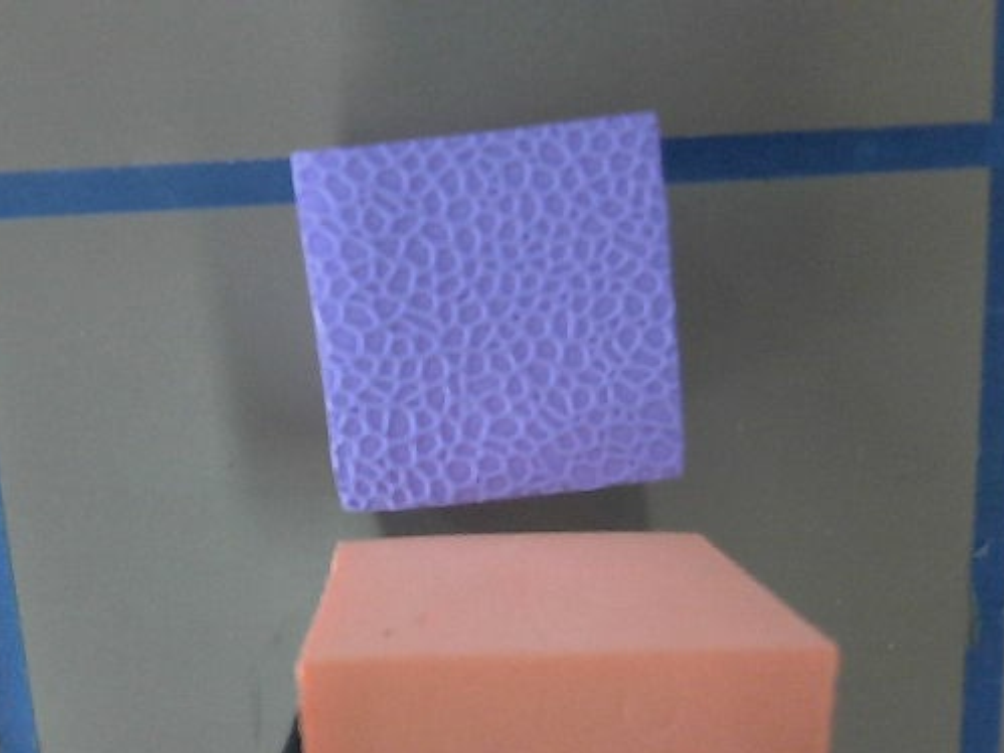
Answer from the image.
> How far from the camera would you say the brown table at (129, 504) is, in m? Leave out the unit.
0.221
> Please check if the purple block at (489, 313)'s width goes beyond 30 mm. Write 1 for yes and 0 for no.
1
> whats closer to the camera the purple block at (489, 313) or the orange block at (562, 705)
orange block
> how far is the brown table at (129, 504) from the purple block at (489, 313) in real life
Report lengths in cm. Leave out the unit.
11.2
